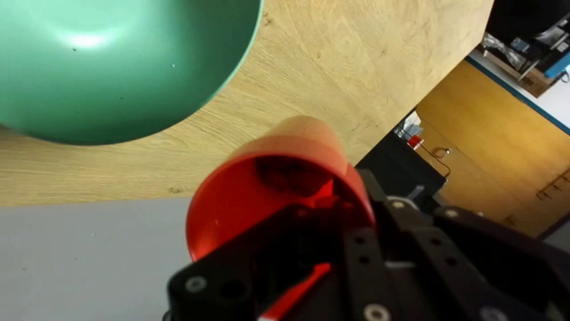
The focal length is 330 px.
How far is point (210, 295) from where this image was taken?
0.083 metres

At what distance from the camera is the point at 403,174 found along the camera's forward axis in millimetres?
1079

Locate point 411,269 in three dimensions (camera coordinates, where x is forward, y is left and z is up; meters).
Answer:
(0.094, -0.036, -0.031)

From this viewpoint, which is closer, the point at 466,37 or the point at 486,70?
the point at 466,37

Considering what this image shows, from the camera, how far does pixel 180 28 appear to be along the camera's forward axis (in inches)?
8.59

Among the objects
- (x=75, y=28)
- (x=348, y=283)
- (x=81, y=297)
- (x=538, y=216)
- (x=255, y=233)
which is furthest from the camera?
(x=538, y=216)

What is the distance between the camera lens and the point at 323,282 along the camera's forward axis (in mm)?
89

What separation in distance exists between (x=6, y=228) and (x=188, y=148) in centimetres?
16.6

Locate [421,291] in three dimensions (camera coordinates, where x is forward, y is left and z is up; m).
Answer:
(0.086, -0.035, -0.034)

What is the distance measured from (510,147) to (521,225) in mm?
629

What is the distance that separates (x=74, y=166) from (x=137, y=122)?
0.108m

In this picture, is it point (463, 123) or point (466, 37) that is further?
point (463, 123)

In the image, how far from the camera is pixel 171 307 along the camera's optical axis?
0.258ft

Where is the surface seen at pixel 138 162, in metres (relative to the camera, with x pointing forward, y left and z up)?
(0.321, 0.145, 0.000)

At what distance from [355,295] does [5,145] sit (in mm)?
255

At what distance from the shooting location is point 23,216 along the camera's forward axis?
0.271 m

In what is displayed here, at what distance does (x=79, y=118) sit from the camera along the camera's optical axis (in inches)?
7.26

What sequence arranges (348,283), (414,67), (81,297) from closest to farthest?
(348,283)
(81,297)
(414,67)

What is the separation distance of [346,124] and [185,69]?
459 mm

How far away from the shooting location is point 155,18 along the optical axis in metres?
0.214

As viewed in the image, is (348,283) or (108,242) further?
(108,242)

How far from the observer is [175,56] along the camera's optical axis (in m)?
0.222

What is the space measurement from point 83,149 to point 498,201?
3.060 meters
